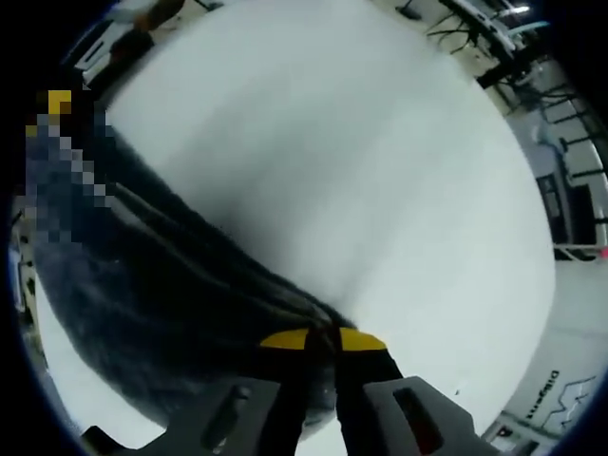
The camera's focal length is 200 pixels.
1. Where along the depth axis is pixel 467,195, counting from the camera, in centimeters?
about 15.6cm
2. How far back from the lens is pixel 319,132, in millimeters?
about 126mm
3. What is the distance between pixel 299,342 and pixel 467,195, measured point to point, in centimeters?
about 19.7cm
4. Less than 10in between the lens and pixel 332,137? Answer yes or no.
yes
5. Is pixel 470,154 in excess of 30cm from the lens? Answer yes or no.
no
